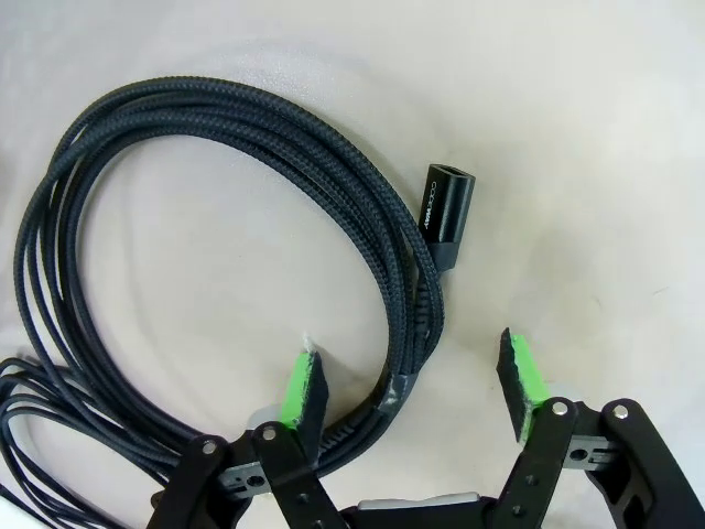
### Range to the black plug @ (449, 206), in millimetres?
about 118 millimetres

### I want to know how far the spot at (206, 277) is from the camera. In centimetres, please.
about 14.3 centimetres

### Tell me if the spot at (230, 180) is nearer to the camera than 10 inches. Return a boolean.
true

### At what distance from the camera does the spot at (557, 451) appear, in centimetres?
about 7.9 centimetres

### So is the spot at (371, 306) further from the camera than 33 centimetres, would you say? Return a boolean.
false

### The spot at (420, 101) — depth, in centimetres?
about 11.8 centimetres

